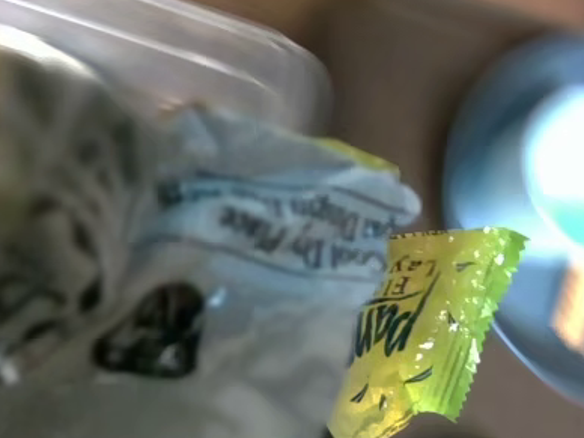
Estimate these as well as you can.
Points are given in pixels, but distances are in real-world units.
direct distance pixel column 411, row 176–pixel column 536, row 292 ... 104 mm
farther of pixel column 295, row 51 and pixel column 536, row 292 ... pixel column 536, row 292
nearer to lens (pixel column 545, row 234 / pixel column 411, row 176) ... pixel column 545, row 234
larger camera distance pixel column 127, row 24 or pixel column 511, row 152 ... pixel column 511, row 152
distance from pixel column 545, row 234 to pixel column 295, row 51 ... 139 mm
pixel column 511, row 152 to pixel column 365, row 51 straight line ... 116 mm
